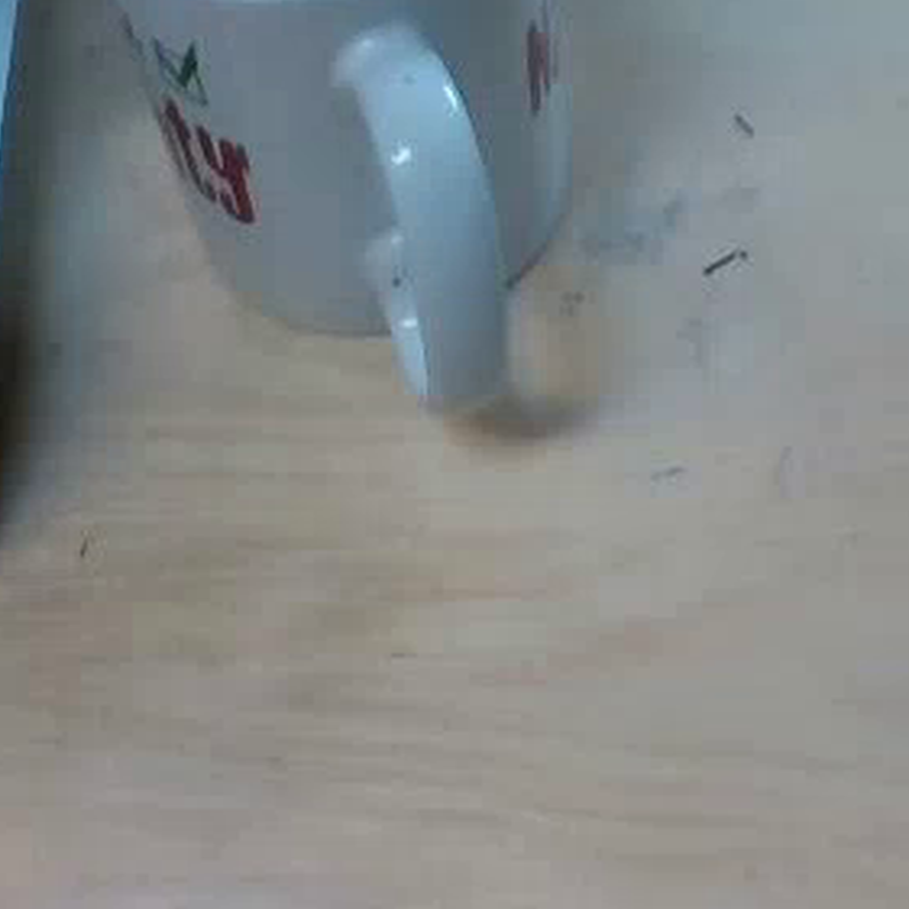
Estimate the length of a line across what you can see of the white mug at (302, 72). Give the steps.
True span ≈ 8.1 cm
Endpoints: (142, 90), (563, 44)
Apparent span = √((563 − 142)² + (90 − 44)²) = 424 px
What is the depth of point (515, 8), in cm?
35.4
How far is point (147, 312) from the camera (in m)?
0.421
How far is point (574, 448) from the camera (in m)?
0.386
